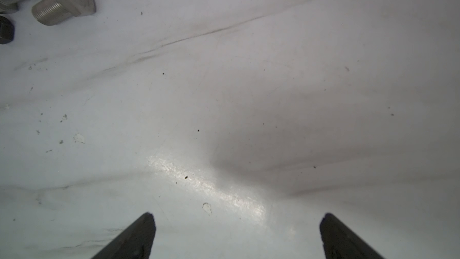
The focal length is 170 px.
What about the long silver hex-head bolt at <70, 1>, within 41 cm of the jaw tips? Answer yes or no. Yes
